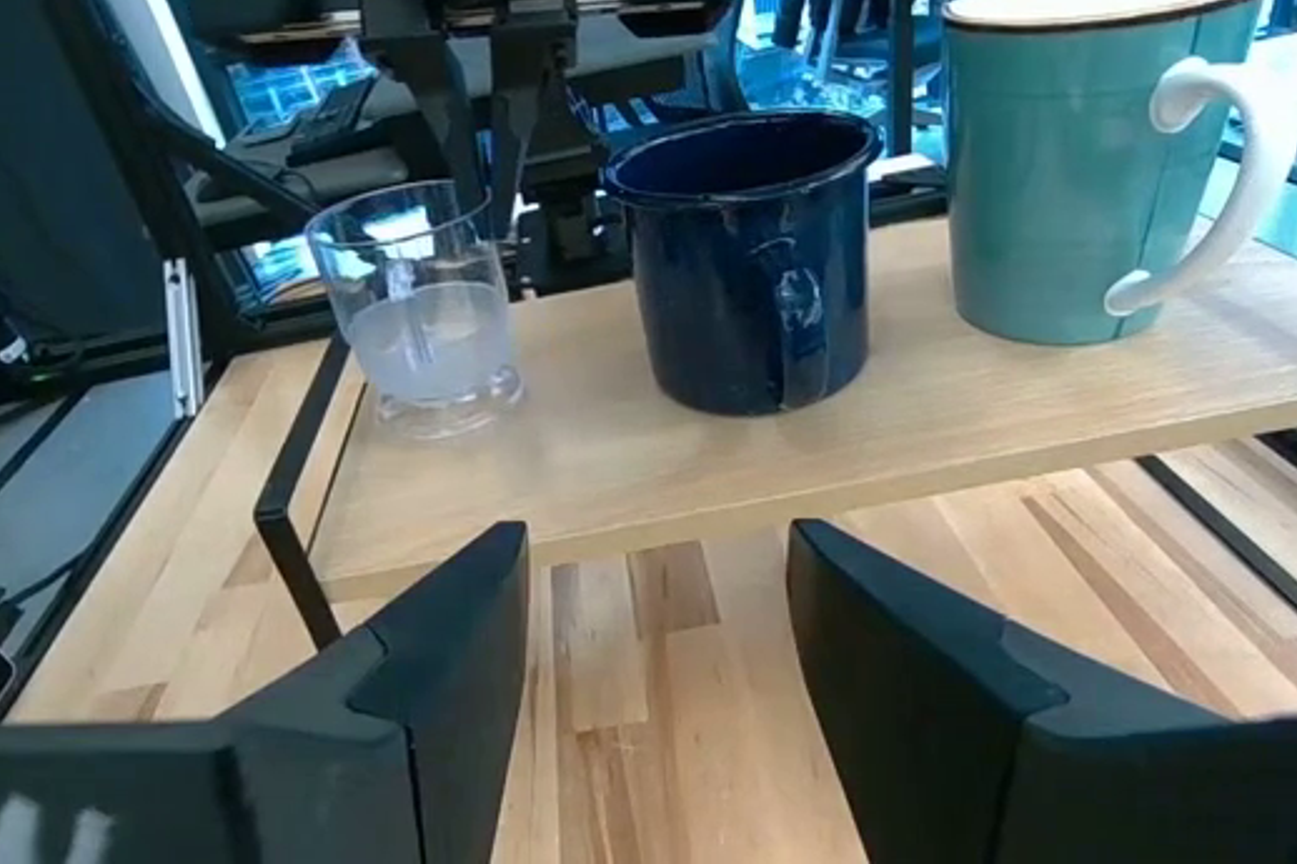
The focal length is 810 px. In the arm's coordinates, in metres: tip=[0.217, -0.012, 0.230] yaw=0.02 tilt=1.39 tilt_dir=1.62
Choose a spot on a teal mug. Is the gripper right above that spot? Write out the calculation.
Teal mug: pixel (1102, 76)
Where the gripper would land: below the image
Gap right in the image ≈ 0.154 m
Gap up in the image ≈ 0.184 m
Image right, in the arm's axes = (cos(yaw), sin(yaw)) = (cos(0.02), sin(0.02)) = (1.000, 0.020)
Image up, in the arm's axes = (-sin(yaw), cos(yaw)) = (-0.020, 1.000)
Move = gap right × image right + gap up × image up = 0.154 × (1.000, 0.020) + 0.184 × (-0.020, 1.000) = (0.150, 0.187) m
Goal = tip + move = (0.217, -0.012) + (0.150, 0.187) = (0.367, 0.175) m
Length of the move = √(0.150² + 0.187²) = 0.240 m
Lined up (within 0.02 m)? 0.240 ≥ 0.02, so no
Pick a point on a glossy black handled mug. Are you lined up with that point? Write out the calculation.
Glossy black handled mug: pixel (794, 224)
Where the gripper would land: below the image
Gap right in the image ≈ 0.053 m
Gap up in the image ≈ 0.172 m
Image right, in the arm's axes = (cos(yaw), sin(yaw)) = (cos(0.02), sin(0.02)) = (1.000, 0.020)
Image up, in the arm's axes = (-sin(yaw), cos(yaw)) = (-0.020, 1.000)
Move = gap right × image right + gap up × image up = 0.053 × (1.000, 0.020) + 0.172 × (-0.020, 1.000) = (0.050, 0.173) m
Goal = tip + move = (0.217, -0.012) + (0.050, 0.173) = (0.267, 0.161) m
Length of the move = √(0.050² + 0.173²) = 0.180 m
Lined up (within 0.02 m)? 0.180 ≥ 0.02, so no
